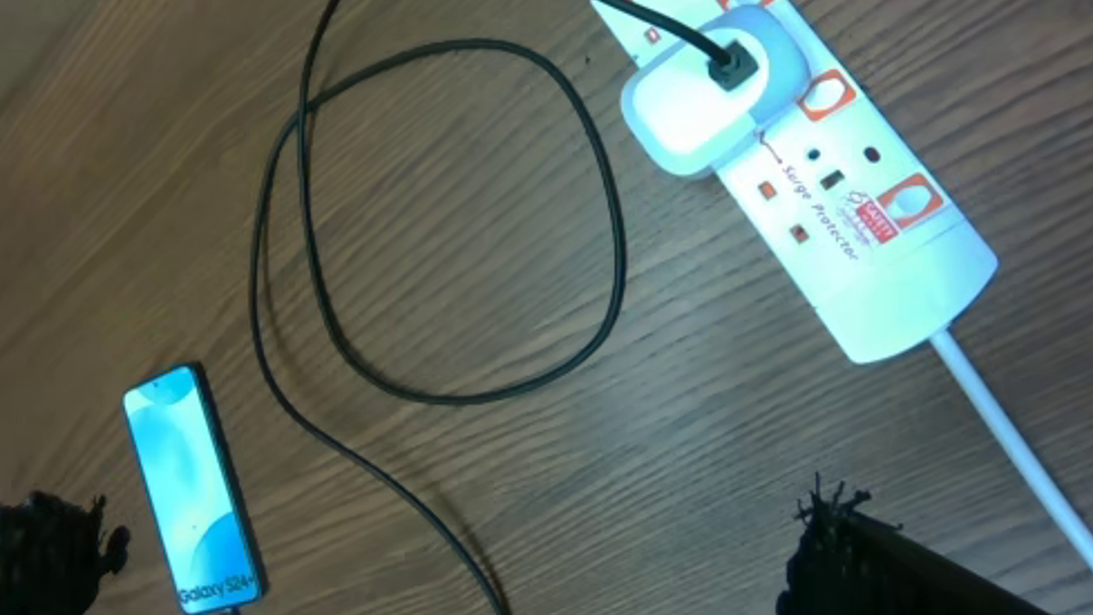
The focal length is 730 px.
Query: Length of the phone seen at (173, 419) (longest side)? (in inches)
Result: 6.1 in, roughly.
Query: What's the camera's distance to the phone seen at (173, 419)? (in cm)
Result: It's roughly 48.4 cm from the lens.
